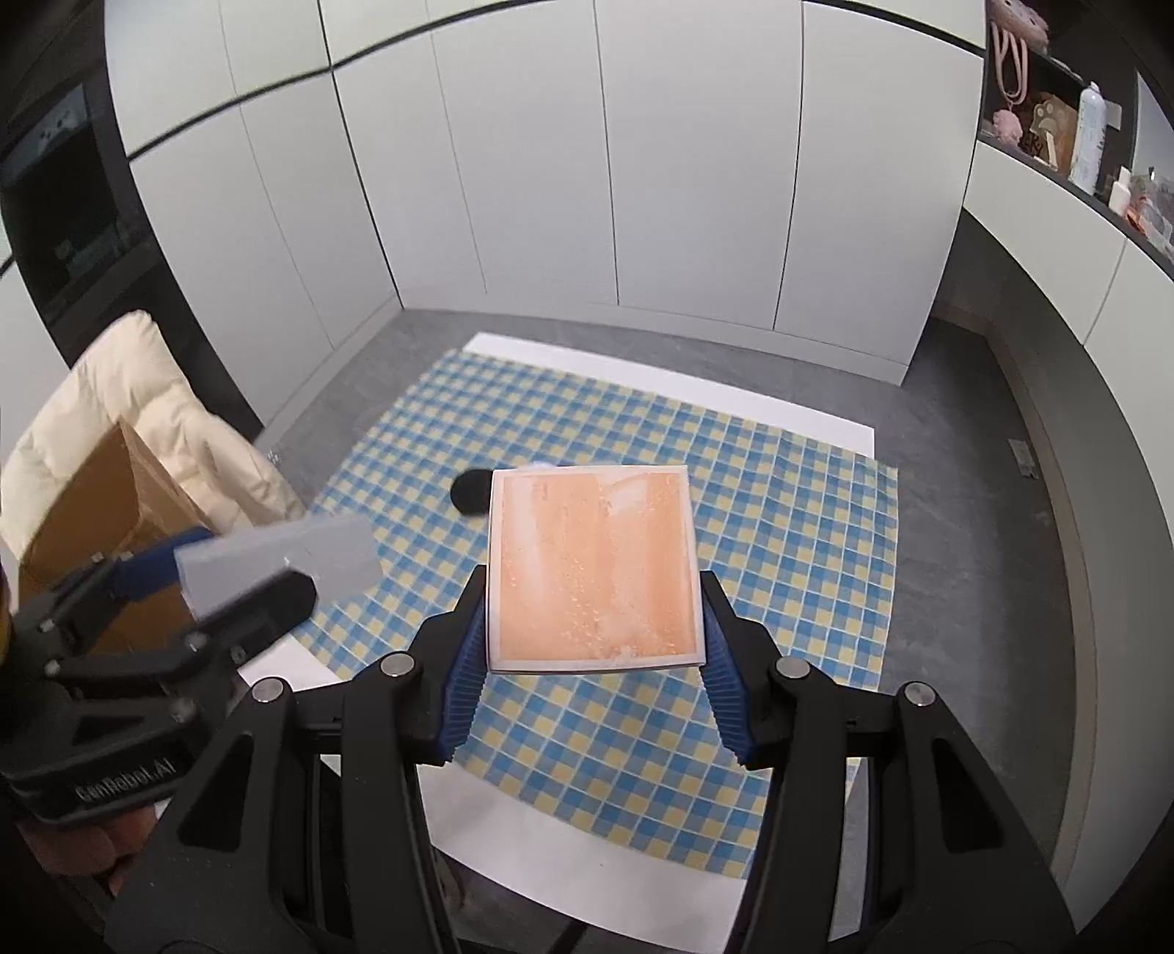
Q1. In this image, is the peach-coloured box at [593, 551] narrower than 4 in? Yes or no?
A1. Yes.

